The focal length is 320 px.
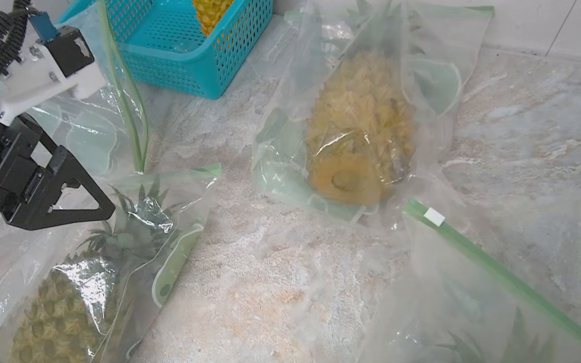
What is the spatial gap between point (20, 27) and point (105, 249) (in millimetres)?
203

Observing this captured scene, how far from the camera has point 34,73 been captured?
243 mm

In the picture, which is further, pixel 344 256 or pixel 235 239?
pixel 235 239

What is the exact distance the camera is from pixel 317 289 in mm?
349

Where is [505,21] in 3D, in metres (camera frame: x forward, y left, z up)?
(0.459, -0.259, 0.179)

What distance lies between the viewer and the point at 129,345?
1.097 ft

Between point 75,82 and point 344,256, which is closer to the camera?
point 75,82

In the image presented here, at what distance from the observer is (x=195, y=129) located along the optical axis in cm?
51.0

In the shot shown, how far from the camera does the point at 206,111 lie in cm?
52.5

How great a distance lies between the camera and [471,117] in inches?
16.91

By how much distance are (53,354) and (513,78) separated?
1.931 feet

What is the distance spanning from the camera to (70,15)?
563 millimetres

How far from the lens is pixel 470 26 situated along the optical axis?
462 millimetres

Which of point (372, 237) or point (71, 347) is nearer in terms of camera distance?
point (71, 347)

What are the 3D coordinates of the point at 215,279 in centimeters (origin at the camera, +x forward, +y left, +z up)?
(37.5, 9.3, -11.2)

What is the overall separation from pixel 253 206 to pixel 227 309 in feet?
0.415

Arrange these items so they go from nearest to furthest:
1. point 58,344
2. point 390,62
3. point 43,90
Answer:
point 43,90 → point 58,344 → point 390,62

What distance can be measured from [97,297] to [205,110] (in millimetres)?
320

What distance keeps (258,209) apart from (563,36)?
1.329 feet

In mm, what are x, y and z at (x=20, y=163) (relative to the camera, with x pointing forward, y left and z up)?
(234, 212, 14)

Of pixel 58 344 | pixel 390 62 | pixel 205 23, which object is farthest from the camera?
pixel 205 23

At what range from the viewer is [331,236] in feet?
1.242

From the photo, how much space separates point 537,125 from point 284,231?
11.98 inches
